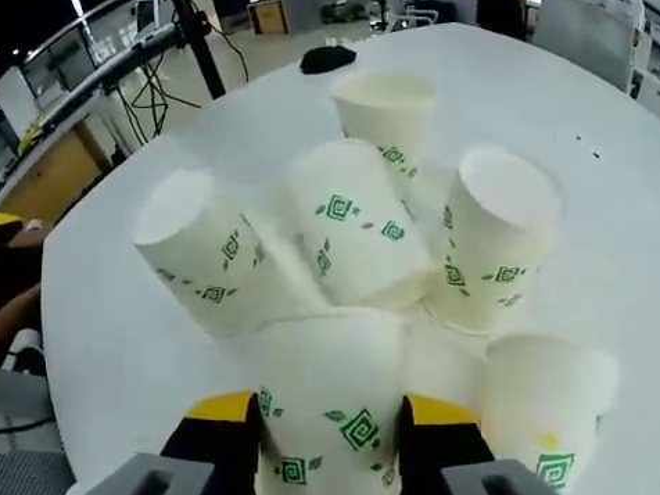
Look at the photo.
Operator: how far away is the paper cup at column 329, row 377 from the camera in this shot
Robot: 3.4 inches
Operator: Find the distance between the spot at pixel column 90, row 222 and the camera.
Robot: 11.2 inches
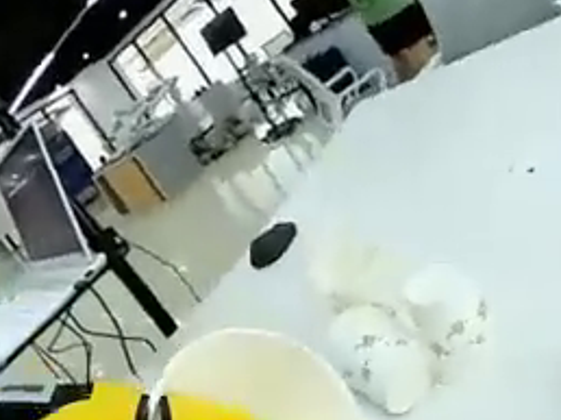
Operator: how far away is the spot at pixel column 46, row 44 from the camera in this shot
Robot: 182.2 inches
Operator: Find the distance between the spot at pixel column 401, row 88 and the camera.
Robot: 45.8 inches
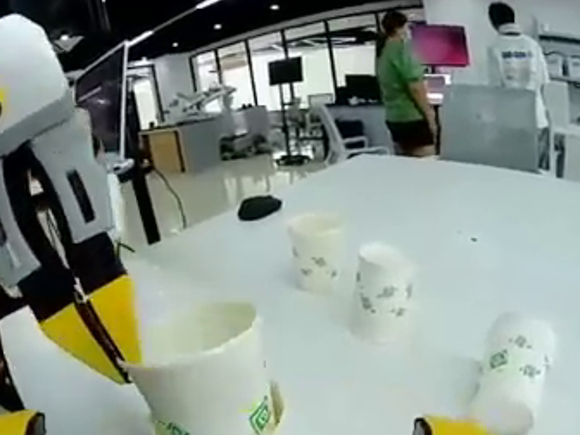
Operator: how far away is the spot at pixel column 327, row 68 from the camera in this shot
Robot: 218.8 inches
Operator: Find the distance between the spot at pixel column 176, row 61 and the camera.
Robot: 212.4 inches
